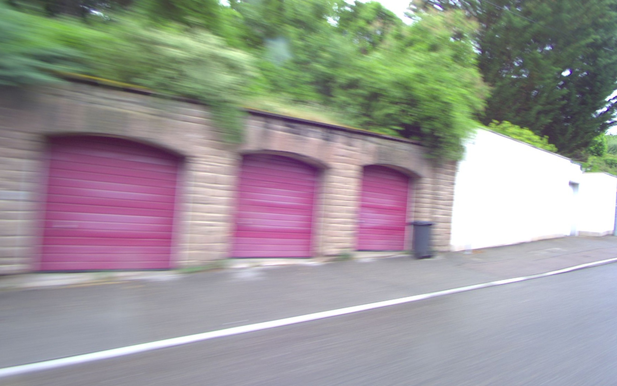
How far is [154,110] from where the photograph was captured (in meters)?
5.87

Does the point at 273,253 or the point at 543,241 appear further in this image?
the point at 543,241

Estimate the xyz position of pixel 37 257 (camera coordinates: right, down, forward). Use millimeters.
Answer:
(-4377, 998, 5430)

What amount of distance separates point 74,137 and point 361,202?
6301mm

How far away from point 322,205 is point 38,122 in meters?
5.35

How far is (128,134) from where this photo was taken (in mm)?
6008

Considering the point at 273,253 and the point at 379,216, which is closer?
the point at 273,253

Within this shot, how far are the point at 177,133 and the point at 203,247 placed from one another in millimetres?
2049

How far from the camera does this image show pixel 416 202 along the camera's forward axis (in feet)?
31.0

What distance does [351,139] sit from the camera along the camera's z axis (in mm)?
8127

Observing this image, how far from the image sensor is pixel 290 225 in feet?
25.6

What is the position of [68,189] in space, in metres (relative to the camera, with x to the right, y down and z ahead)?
(-3.99, -0.06, 5.63)

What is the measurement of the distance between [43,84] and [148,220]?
8.40 ft

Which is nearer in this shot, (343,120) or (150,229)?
(150,229)

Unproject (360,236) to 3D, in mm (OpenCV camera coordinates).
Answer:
(1351, 1103, 8885)

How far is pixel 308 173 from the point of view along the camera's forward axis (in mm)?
8006

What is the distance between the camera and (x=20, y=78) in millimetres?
4889

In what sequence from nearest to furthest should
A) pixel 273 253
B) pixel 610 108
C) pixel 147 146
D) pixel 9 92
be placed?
pixel 9 92
pixel 147 146
pixel 273 253
pixel 610 108

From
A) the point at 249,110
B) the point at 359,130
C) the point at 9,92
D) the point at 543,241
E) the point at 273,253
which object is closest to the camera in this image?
the point at 9,92

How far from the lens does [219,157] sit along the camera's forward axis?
21.2 ft

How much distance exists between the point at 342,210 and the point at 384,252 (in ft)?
5.56

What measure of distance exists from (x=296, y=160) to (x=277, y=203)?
1.06 m

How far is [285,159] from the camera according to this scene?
7726 millimetres
